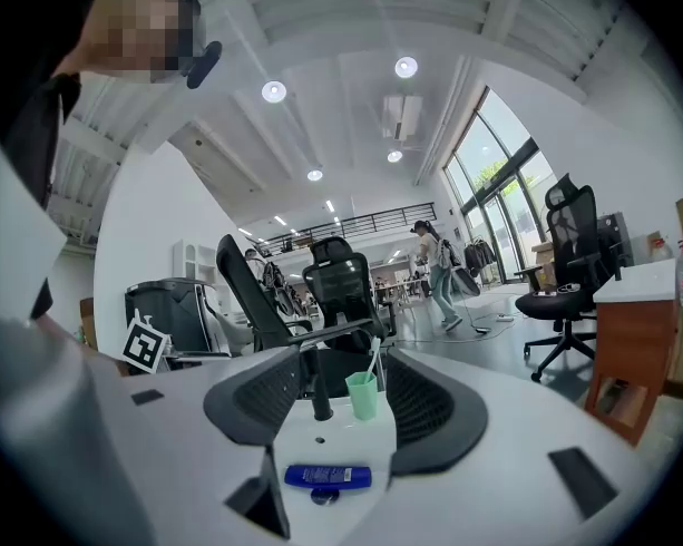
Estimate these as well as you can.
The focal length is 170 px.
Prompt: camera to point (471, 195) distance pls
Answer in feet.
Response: 12.8 feet

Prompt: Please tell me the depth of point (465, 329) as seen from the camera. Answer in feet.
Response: 6.1 feet

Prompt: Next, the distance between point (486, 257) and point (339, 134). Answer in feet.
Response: 18.7 feet

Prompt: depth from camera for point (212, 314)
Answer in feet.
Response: 3.9 feet

